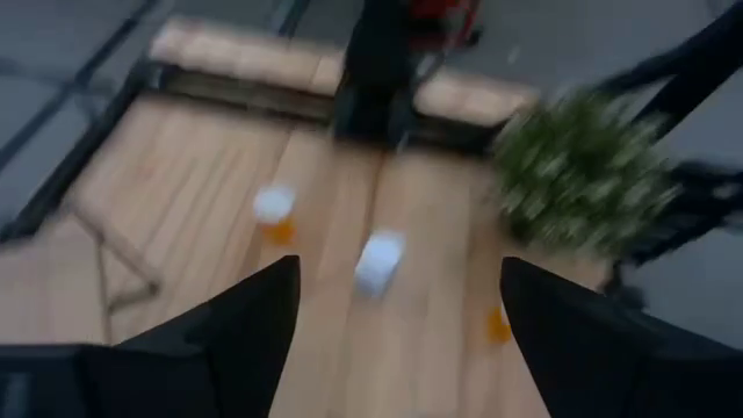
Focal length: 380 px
<question>With the gripper opened to 6.8 cm, will the white cap @ <272, 203> fit between the fingers? (Y/N)</question>
<answer>Y</answer>
<question>distance from the potted plant @ <586, 191> to the white cap @ <272, 203>? [cm]</question>
<answer>32.8 cm</answer>
<question>please estimate depth for the white cap @ <272, 203>
[cm]</question>
<answer>43.1 cm</answer>
